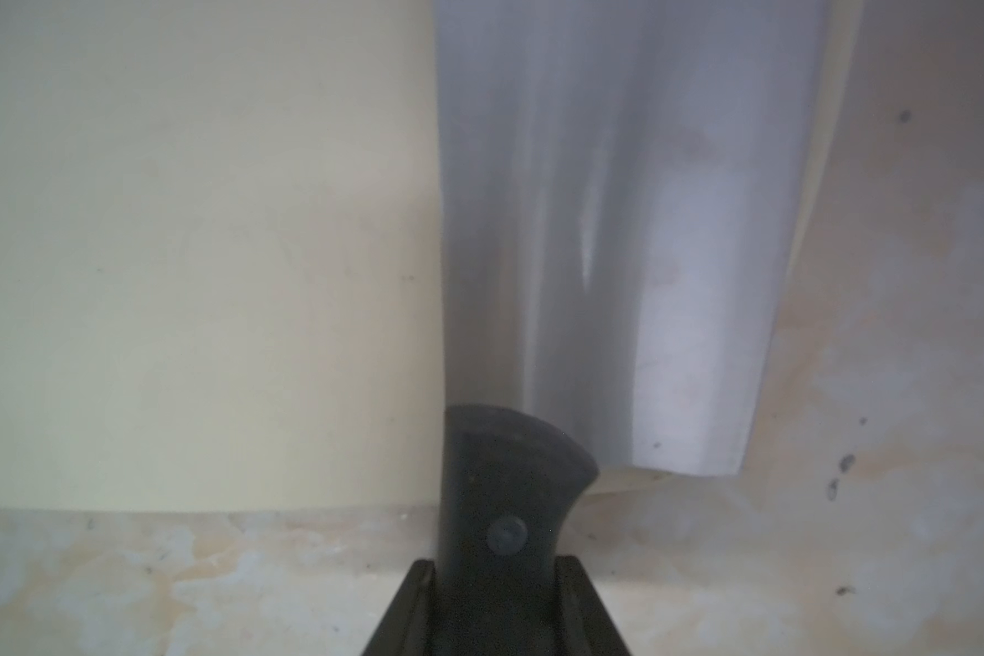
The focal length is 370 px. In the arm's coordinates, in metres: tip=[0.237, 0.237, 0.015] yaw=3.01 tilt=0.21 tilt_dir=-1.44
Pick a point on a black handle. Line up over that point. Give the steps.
Black handle: pixel (510, 461)
Where the gripper would land: (492, 554)
Gap right in the picture ≈ 0.004 m
Gap up in the picture ≈ 0.031 m
Picture right, in the arm's axes = (cos(yaw), sin(yaw)) = (cos(3.01), sin(3.01)) = (-0.991, 0.131)
Picture up, in the arm's axes = (-sin(yaw), cos(yaw)) = (-0.131, -0.991)
Move = gap right · picture right + gap up · picture up = 0.004 · (-0.991, 0.131) + 0.031 · (-0.131, -0.991) = (-0.008, -0.030) m
Target = tip + move = (0.237, 0.237) + (-0.008, -0.030) = (0.229, 0.207) m
Length of the move = √((-0.008)² + (-0.030)²) = 0.031 m
Already lined up (within 0.02 m)? 0.031 ≥ 0.02, so no
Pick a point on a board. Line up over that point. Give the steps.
Board: pixel (194, 259)
Where the gripper would land: (492, 554)
Gap right in the picture ≈ -0.061 m
Gap up in the picture ≈ 0.070 m
Picture right, in the arm's axes = (cos(yaw), sin(yaw)) = (cos(3.01), sin(3.01)) = (-0.991, 0.131)
Picture up, in the arm's axes = (-sin(yaw), cos(yaw)) = (-0.131, -0.991)
Move = gap right · picture right + gap up · picture up = -0.061 · (-0.991, 0.131) + 0.070 · (-0.131, -0.991) = (0.051, -0.077) m
Target = tip + move = (0.237, 0.237) + (0.051, -0.077) = (0.288, 0.160) m
Length of the move = √(0.051² + (-0.077)²) = 0.092 m
Already lined up (within 0.02 m)? 0.092 ≥ 0.02, so no
